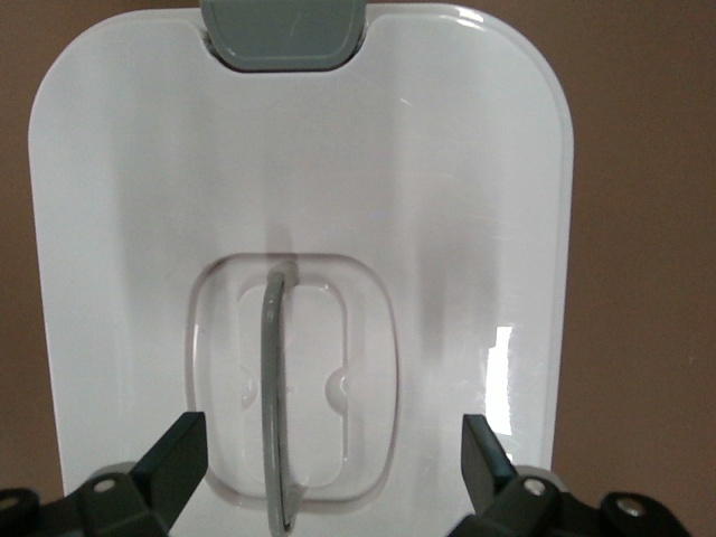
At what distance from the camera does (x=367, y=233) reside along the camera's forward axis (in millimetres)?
180

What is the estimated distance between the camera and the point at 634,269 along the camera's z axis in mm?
326

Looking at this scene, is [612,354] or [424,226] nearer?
[424,226]

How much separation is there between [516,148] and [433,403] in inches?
4.44

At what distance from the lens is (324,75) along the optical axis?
17.0 centimetres

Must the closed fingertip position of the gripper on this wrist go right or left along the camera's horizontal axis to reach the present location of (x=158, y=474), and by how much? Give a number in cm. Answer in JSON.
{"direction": "left", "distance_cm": 4.5}

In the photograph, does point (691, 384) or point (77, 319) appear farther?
point (691, 384)

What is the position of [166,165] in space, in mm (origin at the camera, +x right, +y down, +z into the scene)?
(-82, -45, 181)

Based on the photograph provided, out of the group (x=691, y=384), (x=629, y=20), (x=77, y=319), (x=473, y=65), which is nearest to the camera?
(x=473, y=65)

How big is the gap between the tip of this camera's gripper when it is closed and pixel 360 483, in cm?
5.4

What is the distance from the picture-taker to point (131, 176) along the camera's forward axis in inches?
7.19

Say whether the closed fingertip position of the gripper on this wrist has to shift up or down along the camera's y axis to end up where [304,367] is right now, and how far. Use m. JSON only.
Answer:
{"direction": "up", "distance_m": 0.020}

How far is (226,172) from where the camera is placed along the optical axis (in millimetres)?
180

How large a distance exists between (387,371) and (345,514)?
0.249ft

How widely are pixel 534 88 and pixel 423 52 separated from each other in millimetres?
45

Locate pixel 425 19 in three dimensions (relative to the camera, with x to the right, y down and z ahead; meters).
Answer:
(0.025, -0.097, 0.165)

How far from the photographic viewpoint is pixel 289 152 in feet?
0.580

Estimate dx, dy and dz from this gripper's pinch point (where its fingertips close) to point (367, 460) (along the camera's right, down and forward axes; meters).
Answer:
(0.013, 0.024, 0.035)

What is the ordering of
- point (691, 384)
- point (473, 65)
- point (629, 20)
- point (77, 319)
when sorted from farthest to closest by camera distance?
1. point (691, 384)
2. point (629, 20)
3. point (77, 319)
4. point (473, 65)

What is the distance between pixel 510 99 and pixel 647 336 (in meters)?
0.260

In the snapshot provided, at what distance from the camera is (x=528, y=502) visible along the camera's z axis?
0.098 metres

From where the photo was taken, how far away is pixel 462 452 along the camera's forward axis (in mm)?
149

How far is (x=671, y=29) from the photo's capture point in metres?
0.302

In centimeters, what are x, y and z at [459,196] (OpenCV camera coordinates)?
(4.0, -3.1, 17.5)

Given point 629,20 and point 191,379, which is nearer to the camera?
point 191,379

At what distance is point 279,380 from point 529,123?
5.90 inches

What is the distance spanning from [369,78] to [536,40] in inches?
8.09
